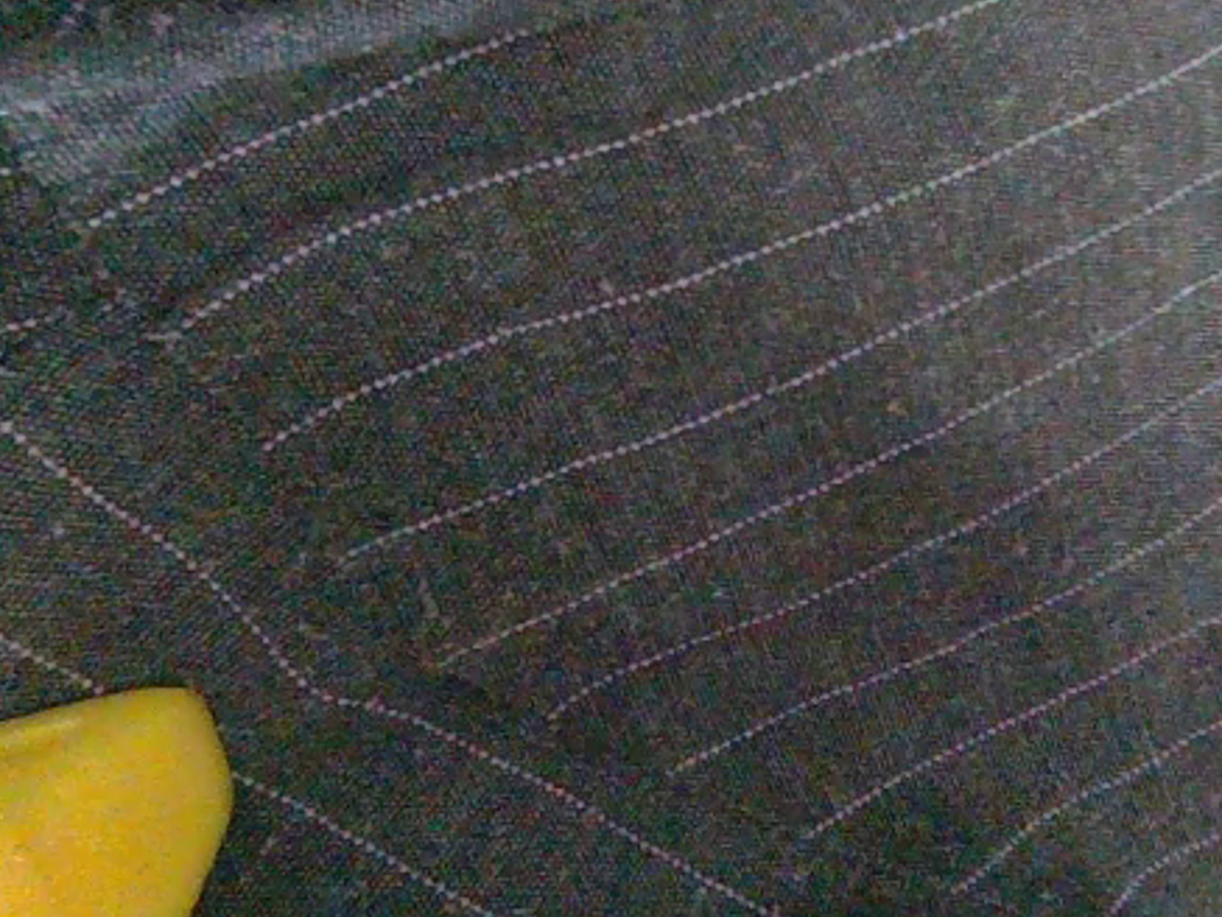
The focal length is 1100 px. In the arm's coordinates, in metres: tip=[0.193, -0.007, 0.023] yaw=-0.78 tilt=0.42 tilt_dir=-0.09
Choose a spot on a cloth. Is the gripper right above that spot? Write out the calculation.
Cloth: at (773, 275)
Spot straight below the gripper: (708, 676)
Gap right in the picture ≈ 0.006 m
Gap up in the picture ≈ 0.040 m
Picture right, in the arm's axes = (cos(yaw), sin(yaw)) = (cos(-0.78), sin(-0.78)) = (0.711, -0.703)
Picture up, in the arm's axes = (-sin(yaw), cos(yaw)) = (0.703, 0.711)
Move = gap right × picture right + gap up × picture up = 0.006 × (0.711, -0.703) + 0.040 × (0.703, 0.711) = (0.032, 0.024) m
Goal = tip + move = (0.193, -0.007) + (0.032, 0.024) = (0.225, 0.017) m
Distance to move = √(0.032² + 0.024²) = 0.040 m
Lined up (within 0.02 m)? 0.040 ≥ 0.02, so no
